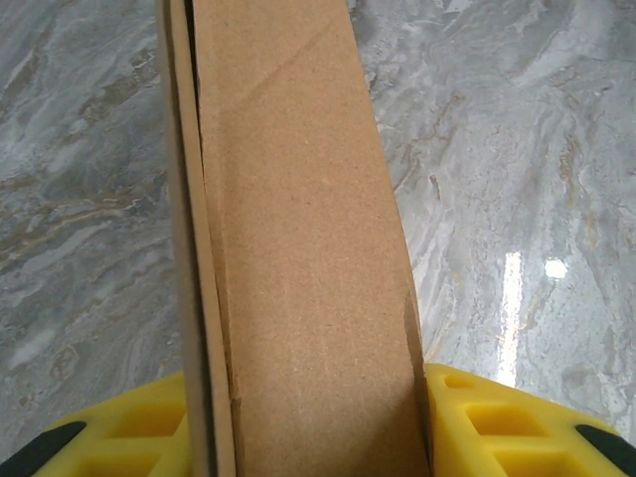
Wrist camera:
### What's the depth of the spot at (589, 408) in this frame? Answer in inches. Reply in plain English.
Relative to the camera, the spot at (589, 408) sits at a depth of 10.4 inches.

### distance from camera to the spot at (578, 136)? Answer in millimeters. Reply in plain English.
In camera coordinates, the spot at (578, 136) has a depth of 356 millimeters.

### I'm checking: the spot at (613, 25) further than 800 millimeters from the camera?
No

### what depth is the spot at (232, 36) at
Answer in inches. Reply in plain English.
The camera sees the spot at (232, 36) at a depth of 3.6 inches.

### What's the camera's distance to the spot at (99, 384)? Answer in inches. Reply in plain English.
Relative to the camera, the spot at (99, 384) sits at a depth of 10.1 inches.

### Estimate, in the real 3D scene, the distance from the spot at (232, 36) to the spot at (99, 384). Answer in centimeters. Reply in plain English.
The estimated distance from the spot at (99, 384) to the spot at (232, 36) is 25.4 centimeters.

